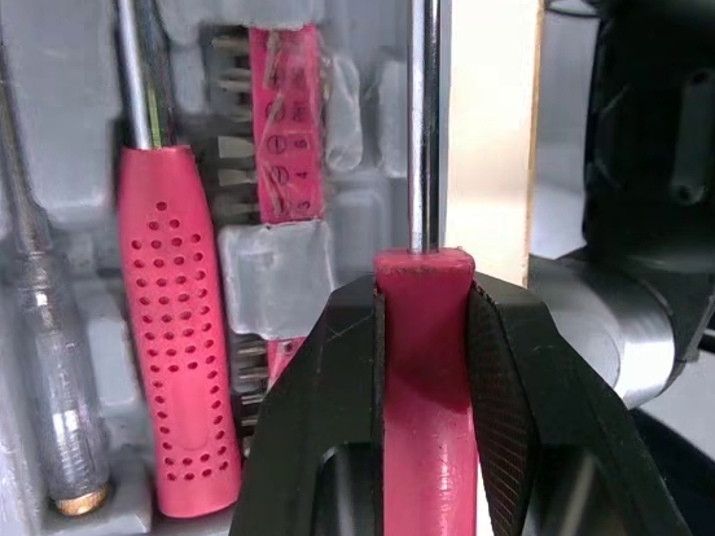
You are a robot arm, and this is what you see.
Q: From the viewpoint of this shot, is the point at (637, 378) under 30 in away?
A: yes
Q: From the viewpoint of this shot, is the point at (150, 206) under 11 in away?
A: yes
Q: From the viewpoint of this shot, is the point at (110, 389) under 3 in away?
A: no
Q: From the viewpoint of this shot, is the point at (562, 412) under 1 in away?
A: no
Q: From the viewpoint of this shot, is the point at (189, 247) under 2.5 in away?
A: no
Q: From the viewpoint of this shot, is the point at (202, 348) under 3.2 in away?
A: no
